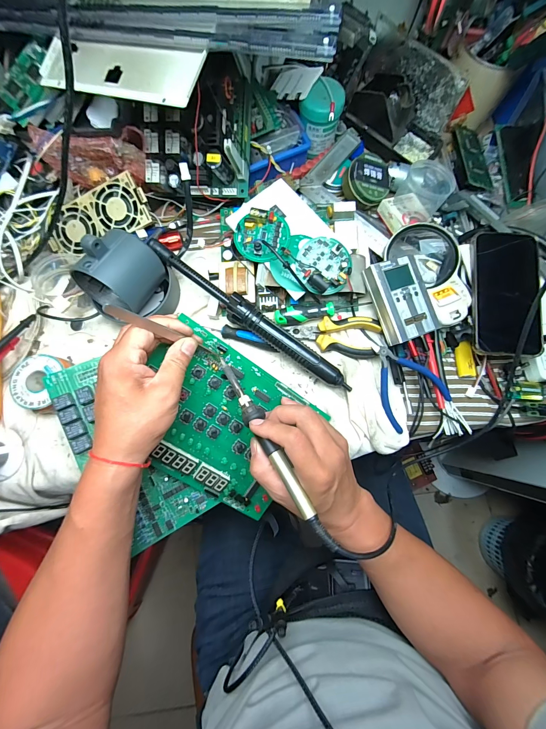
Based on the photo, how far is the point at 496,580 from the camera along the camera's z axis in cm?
93.3

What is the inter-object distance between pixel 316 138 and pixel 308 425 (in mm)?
425

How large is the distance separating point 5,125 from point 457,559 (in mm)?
1439

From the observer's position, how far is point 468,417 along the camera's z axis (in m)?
0.421

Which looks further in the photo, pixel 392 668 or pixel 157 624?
pixel 157 624

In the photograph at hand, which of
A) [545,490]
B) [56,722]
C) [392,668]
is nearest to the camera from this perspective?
[56,722]

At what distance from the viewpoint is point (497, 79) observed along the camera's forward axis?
15.36 inches

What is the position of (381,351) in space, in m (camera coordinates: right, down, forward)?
(0.137, -0.016, 0.376)

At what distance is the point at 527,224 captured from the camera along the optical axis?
0.406 meters

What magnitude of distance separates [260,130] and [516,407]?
507 millimetres

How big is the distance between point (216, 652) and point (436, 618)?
0.320 meters

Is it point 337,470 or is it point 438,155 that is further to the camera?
point 438,155

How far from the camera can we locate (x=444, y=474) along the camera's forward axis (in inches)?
39.27

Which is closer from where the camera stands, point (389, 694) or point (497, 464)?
point (389, 694)

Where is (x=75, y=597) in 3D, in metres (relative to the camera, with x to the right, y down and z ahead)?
(-0.157, 0.185, 0.236)

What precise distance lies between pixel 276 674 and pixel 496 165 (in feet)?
2.283

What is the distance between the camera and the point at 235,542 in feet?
1.559

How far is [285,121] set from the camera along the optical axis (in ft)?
1.395

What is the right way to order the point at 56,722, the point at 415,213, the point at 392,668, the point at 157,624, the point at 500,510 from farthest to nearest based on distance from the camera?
1. the point at 500,510
2. the point at 157,624
3. the point at 415,213
4. the point at 392,668
5. the point at 56,722

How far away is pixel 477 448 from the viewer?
747 millimetres

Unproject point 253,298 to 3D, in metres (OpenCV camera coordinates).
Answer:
(-0.027, -0.088, 0.396)

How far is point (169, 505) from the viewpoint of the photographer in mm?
351

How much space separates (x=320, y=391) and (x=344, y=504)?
14.7cm
